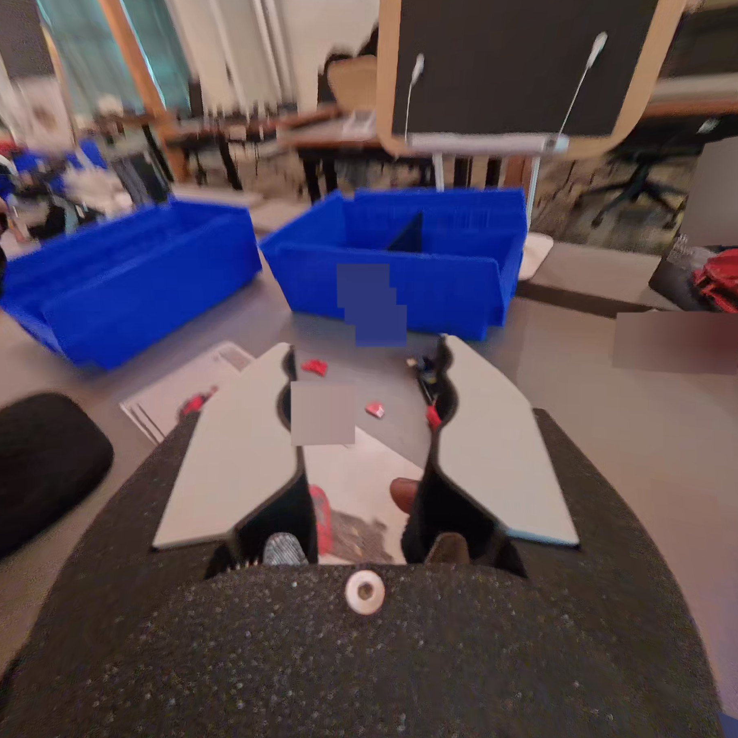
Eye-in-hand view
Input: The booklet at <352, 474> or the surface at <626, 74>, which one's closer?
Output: the booklet at <352, 474>
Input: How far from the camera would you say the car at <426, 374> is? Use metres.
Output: approximately 0.331 metres
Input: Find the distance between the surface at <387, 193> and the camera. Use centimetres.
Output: approximately 49.0 centimetres
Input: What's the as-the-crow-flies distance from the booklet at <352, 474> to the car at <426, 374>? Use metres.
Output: approximately 0.126 metres
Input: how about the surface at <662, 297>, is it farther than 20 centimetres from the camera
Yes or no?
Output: yes
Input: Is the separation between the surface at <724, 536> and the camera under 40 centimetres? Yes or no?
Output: yes
